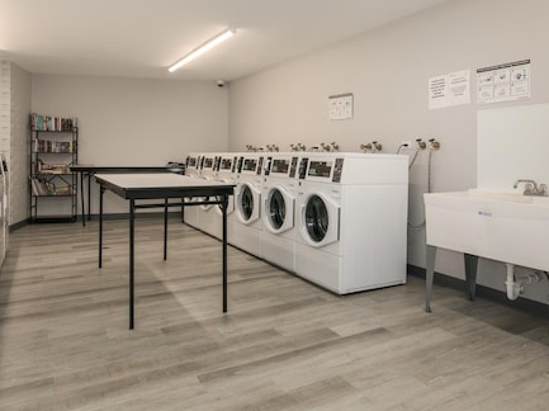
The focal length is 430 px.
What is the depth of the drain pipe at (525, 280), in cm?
282.4
